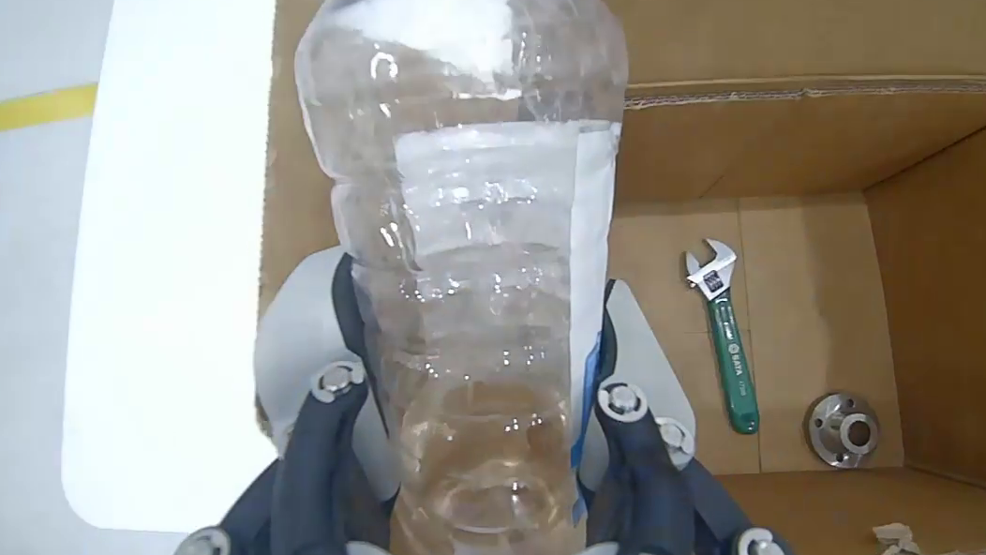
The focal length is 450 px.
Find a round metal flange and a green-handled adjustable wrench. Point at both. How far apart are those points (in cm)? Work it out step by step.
Round metal flange: pixel (843, 425), depth ~ 31.9 cm
Green-handled adjustable wrench: pixel (713, 277), depth ~ 34.5 cm
Gap across the image ~ 14.0 cm
Depth gap = 34.5 - 31.9 = 2.6 cm
Straight-line distance = sqrt(gap across the image**2 + depth gap**2) = sqrt(14.0**2 + 2.6**2) = 14.2 cm
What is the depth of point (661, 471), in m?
0.078
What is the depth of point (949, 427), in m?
0.278
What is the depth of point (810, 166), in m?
0.301
